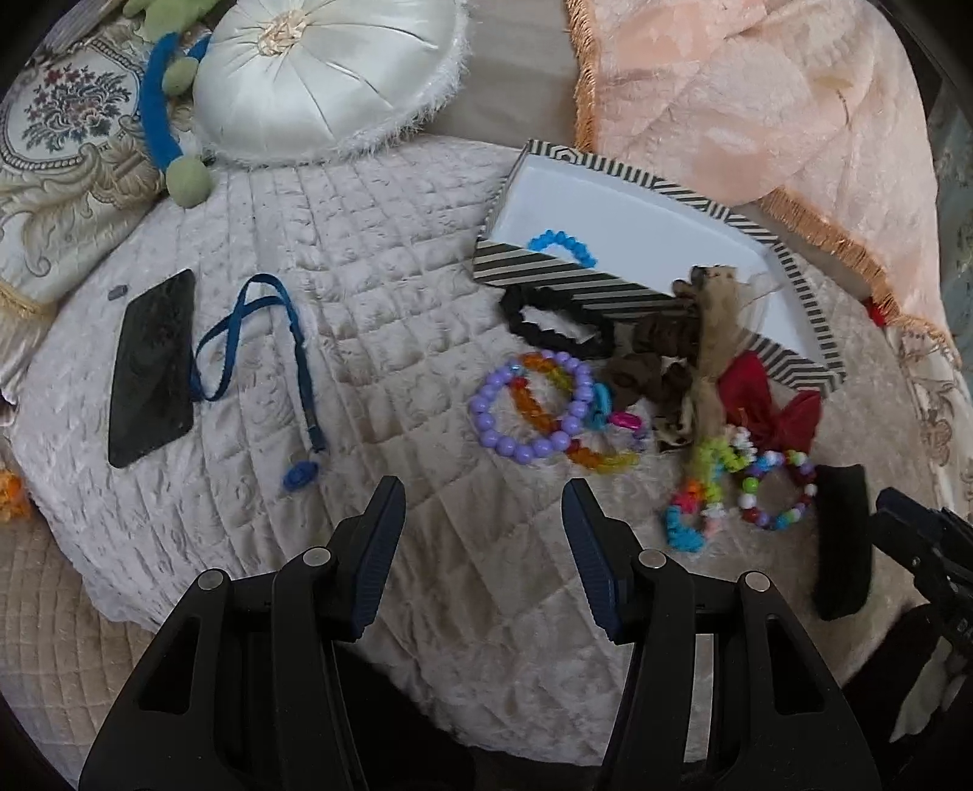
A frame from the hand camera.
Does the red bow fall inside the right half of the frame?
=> yes
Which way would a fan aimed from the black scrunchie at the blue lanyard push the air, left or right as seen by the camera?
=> left
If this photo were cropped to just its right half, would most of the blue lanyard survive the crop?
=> no
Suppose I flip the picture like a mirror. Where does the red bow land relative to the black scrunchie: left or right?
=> left
